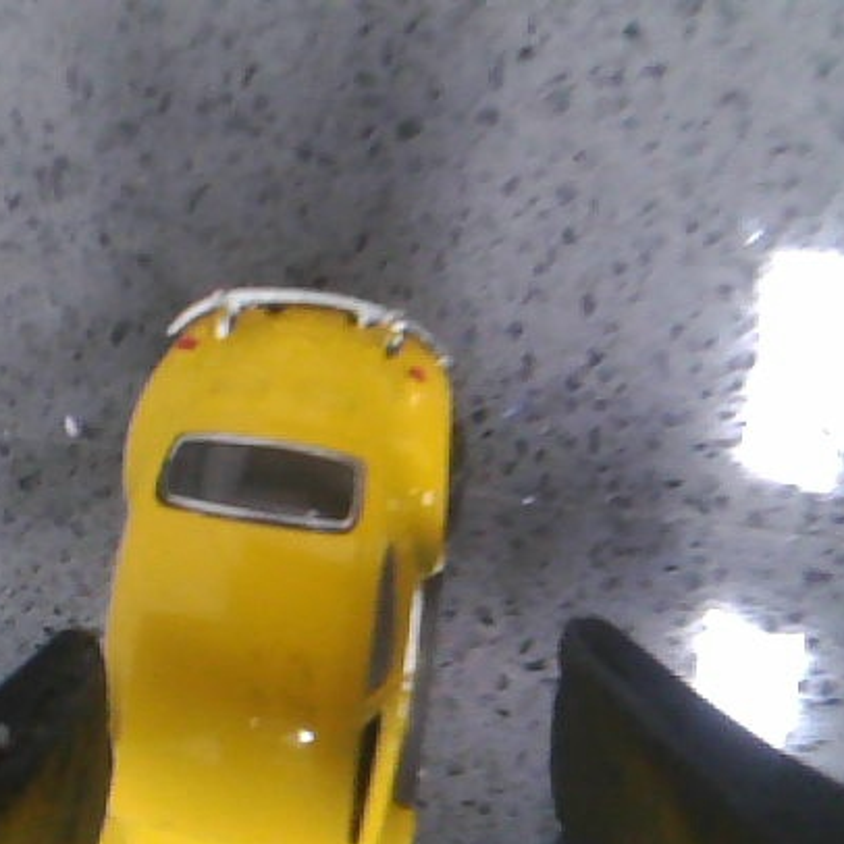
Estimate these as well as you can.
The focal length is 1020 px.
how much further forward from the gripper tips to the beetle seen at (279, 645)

0.6 cm

